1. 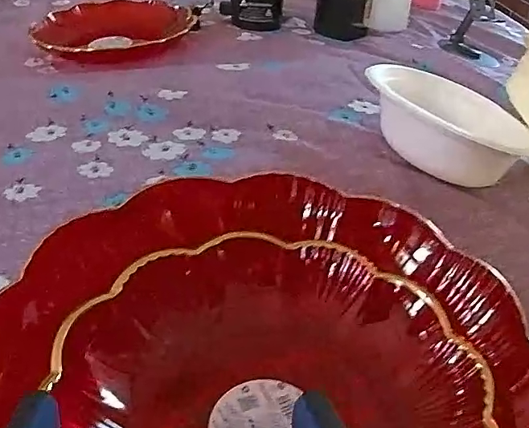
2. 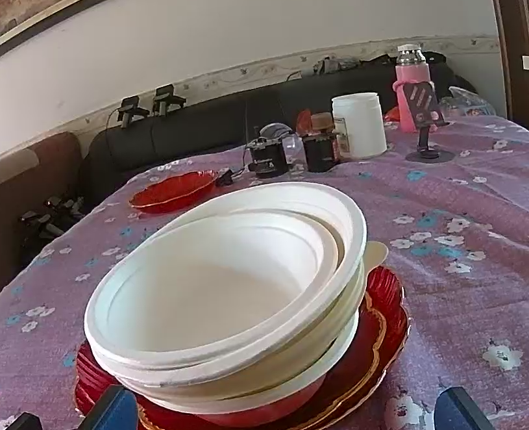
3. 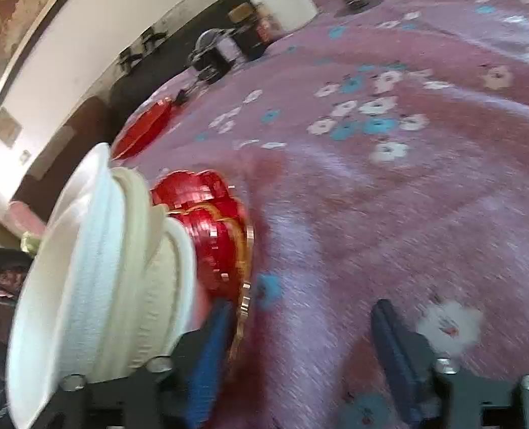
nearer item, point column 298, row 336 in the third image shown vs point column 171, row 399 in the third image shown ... Point column 171, row 399 in the third image shown
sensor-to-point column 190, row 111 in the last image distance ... 47.2 cm
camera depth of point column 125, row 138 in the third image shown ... 57.4 cm
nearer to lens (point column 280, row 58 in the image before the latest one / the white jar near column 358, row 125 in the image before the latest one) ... The white jar near column 358, row 125 in the image before the latest one
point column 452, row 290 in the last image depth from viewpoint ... 10.6 cm
